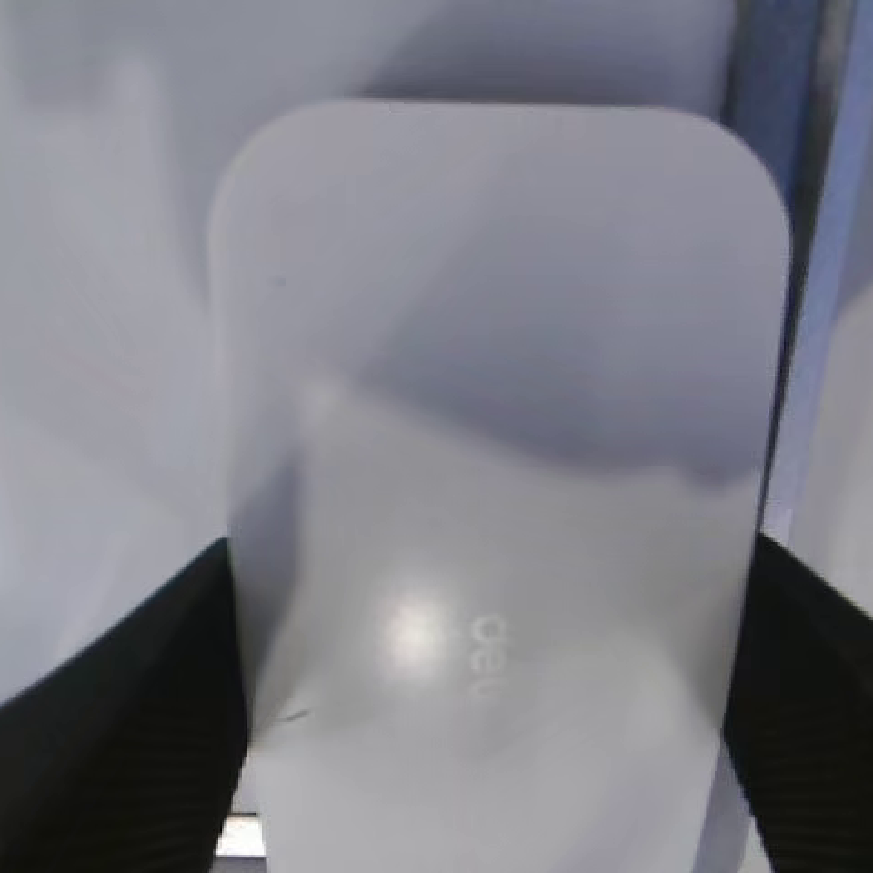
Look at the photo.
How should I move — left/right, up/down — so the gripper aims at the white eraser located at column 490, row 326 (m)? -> right 0.00 / up 0.04
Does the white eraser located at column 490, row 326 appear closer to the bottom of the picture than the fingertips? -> no
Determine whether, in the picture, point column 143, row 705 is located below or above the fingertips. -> below
